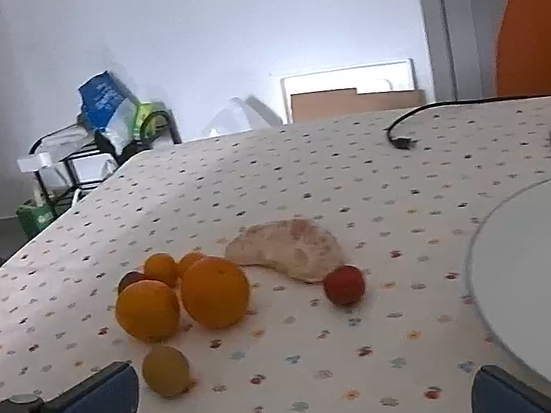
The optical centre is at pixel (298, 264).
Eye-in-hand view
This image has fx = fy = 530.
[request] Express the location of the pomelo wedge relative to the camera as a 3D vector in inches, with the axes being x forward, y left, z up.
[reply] (13.9, 0.3, -0.3)
